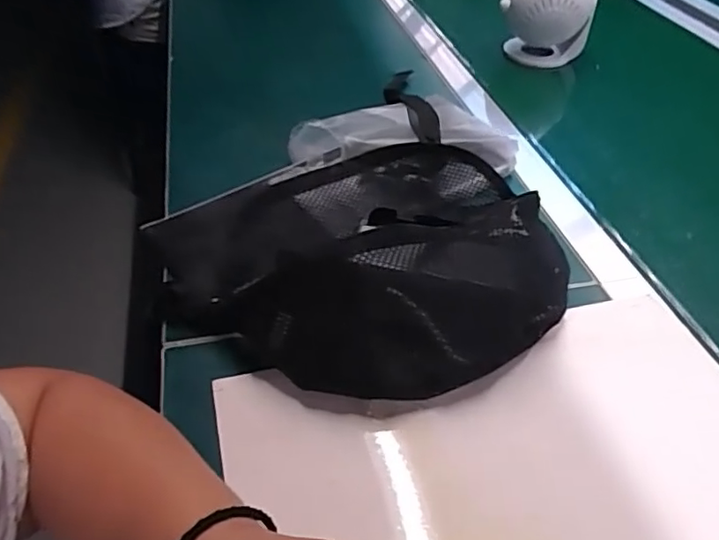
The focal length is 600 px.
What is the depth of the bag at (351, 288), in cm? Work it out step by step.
Endpoints: (167, 269), (569, 269)
True size ≈ 30.7 cm
Apparent size = 569 - 167 = 402 px
Depth = focal length * true size / apparent size = 600 * 30.7 / 402 = 45.8 cm
